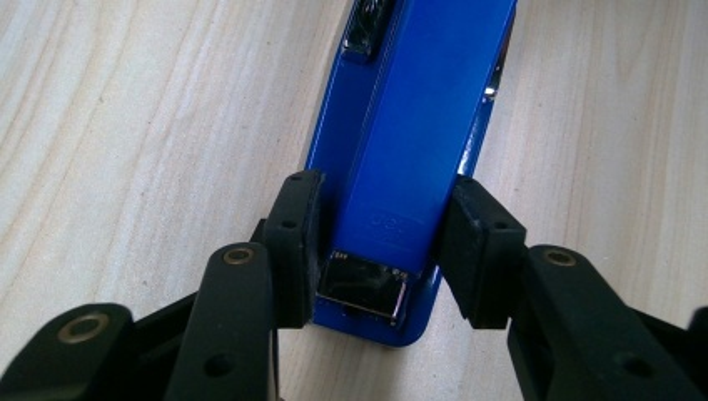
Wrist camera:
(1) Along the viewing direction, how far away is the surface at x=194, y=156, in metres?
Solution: Roughly 0.122 metres from the viewpoint.
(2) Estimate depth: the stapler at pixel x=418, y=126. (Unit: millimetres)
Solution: That's 77 millimetres.
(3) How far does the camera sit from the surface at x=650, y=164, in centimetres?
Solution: It's roughly 13.6 centimetres from the lens.
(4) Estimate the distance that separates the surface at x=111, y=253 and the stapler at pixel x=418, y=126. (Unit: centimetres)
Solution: Looks like 10.4 centimetres.
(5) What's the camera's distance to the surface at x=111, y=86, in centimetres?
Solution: 12.4 centimetres from the camera.
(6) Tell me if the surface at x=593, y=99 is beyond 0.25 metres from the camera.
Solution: nope
